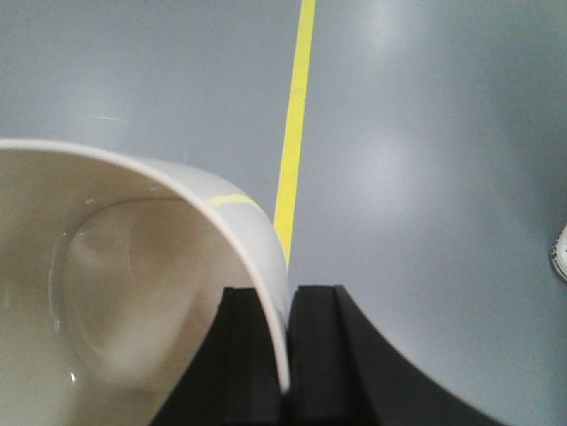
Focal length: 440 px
Q: which is nearer, pixel (214, 102) or pixel (353, 243)
A: Pixel (353, 243)
Q: What's the distance to the bin located at (115, 266) from the camera position? (Unit: m)
A: Around 0.19 metres
Q: Which is nearer in depth, pixel (161, 355) or pixel (374, 203)?
A: Pixel (161, 355)
Q: How far does the floor located at (425, 177) lie from the point of view of this shot? (Unit: m)
A: Around 1.36 metres
Q: I need the depth offset of pixel (128, 26) relative to pixel (244, 159), please. (Unit: m)
A: Around 0.24 metres
